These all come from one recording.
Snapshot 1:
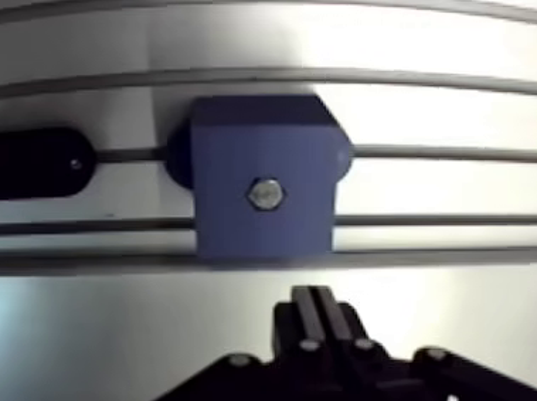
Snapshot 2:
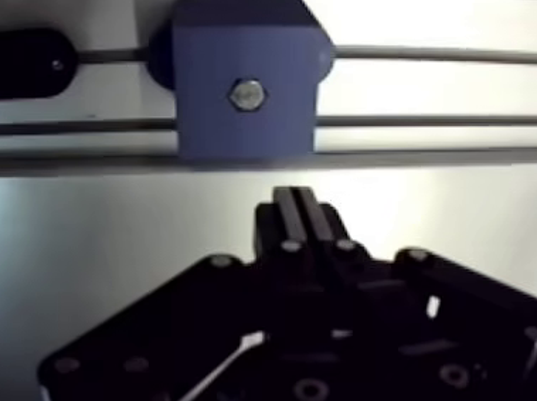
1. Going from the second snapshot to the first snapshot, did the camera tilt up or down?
Up.
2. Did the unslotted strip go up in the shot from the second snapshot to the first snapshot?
No.
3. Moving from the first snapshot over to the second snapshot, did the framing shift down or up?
Down.
